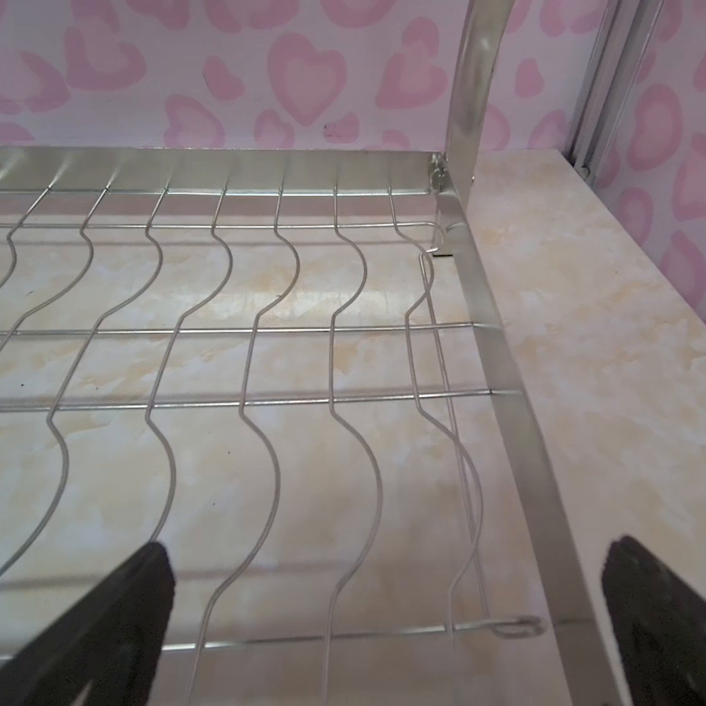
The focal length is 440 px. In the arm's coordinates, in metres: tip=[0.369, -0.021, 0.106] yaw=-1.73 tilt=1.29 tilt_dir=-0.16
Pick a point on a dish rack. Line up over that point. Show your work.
Dish rack: pixel (96, 350)
Going straight down, the gripper lands at: (382, 671)
Gap right in the picture: about -0.170 m
Gap up in the picture: about 0.139 m
Picture right, in the arm's axes = (cos(yaw), sin(yaw)) = (cos(-1.73), sin(-1.73)) = (-0.159, -0.987)
Picture up, in the arm's axes = (-sin(yaw), cos(yaw)) = (0.987, -0.159)
Move = gap right * picture right + gap up * picture up = -0.170 * (-0.159, -0.987) + 0.139 * (0.987, -0.159) = (0.164, 0.146) m
New position = tip + move = (0.369, -0.021) + (0.164, 0.146) = (0.533, 0.125) m
Length of the move = sqrt(0.164^2 + 0.146^2) = 0.220 m
Lined up to begin with (within 0.02 m)? 0.220 >= 0.02, so no
